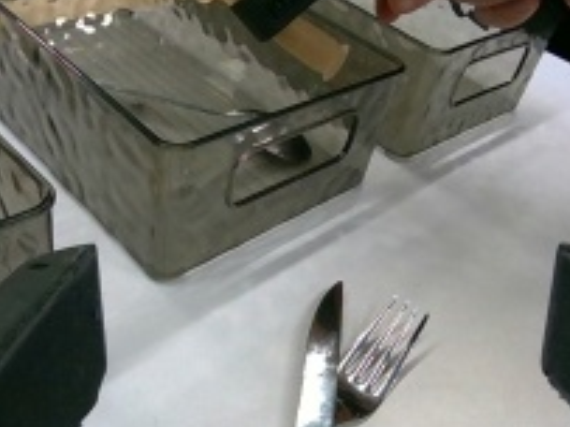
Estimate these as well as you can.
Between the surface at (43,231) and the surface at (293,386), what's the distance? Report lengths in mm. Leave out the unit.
116
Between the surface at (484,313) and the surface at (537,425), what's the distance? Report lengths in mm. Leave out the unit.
62
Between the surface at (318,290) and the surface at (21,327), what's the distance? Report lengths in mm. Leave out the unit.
227
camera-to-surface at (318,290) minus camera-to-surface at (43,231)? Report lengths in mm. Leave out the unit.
94
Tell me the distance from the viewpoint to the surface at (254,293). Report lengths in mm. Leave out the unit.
283
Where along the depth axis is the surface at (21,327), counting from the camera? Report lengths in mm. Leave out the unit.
72
